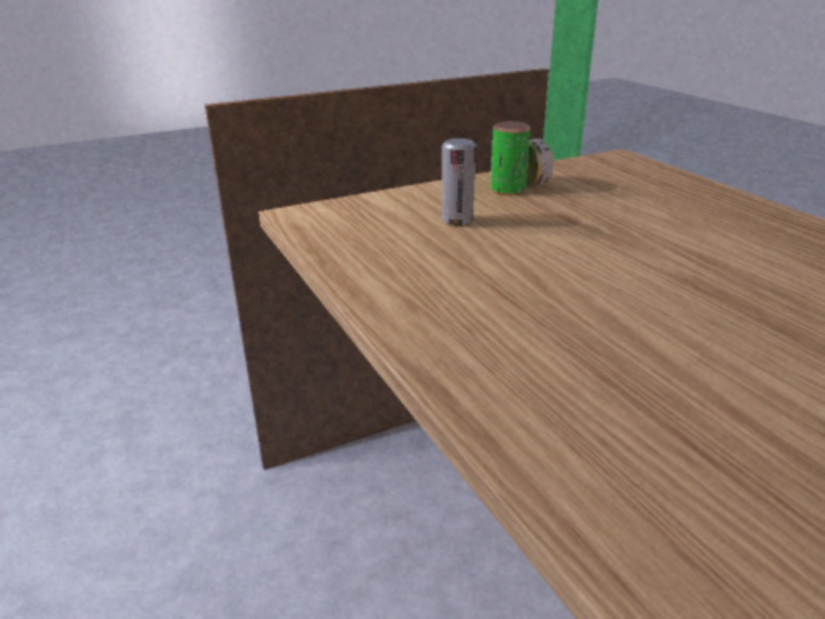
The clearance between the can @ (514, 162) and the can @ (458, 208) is 5.0 inches.
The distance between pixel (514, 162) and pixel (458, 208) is 7.4 inches.
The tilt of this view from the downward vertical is 61 deg.
